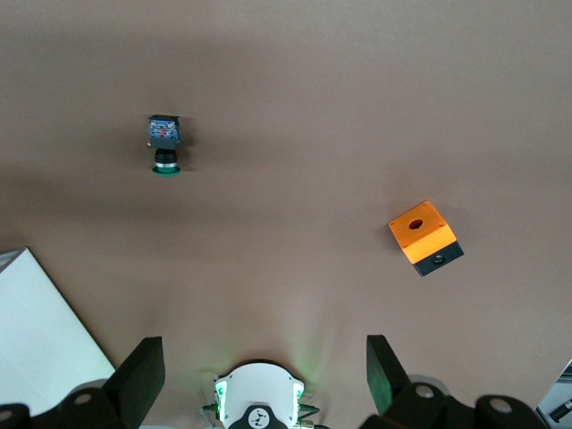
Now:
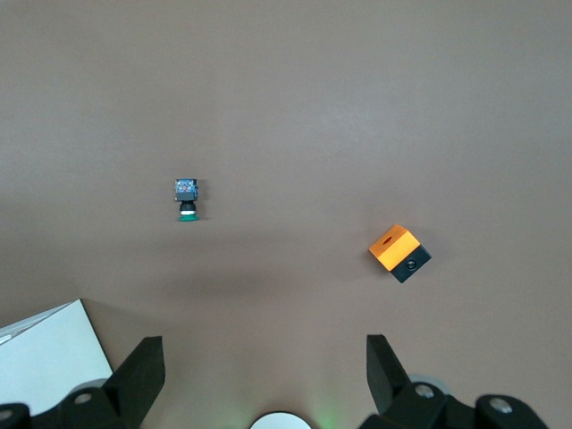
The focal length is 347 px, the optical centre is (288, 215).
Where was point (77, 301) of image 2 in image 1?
[25, 251]
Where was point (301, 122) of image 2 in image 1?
[337, 53]
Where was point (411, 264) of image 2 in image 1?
[439, 258]
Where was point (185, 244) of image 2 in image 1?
[162, 198]
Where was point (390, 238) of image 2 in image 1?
[419, 222]
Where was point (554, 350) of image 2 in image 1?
[540, 328]
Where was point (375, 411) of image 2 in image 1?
on the gripper
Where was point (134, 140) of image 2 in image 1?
[80, 47]
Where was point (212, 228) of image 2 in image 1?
[198, 182]
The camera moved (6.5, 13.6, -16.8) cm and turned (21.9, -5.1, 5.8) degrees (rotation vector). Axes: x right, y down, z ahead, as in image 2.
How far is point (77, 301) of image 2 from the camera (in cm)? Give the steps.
Match in image 1: (25, 251)
Lens distortion: small
Corrected for the turn = (25, 251) rotated by (-21.9, 5.1, -5.8) degrees = (52, 419)
Shift in y = 419 − 301 = 118 px
Pixels from centre = 419 − 215 = 204 px
Depth = (focal length × move down − pixels from centre × move ahead) / shift = (347 × 13.6 − 204 × (-16.8)) / 118 = (4719.2 − (-3427.2)) / 118 = 8146.4 / 118 = 69.0 cm
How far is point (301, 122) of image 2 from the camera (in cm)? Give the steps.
Match in image 1: (337, 53)
Lens distortion: small
Corrected for the turn = (337, 53) rotated by (-21.9, 5.1, -5.8) degrees = (354, 190)
Shift in y = 190 − 122 = 68 px
Pixels from centre = 190 − 215 = -25 px
Depth = (focal length × move down − pixels from centre × move ahead) / shift = (347 × 13.6 − (-25) × (-16.8)) / 68 = (4719.2 − 420) / 68 = 4299.2 / 68 = 63.2 cm
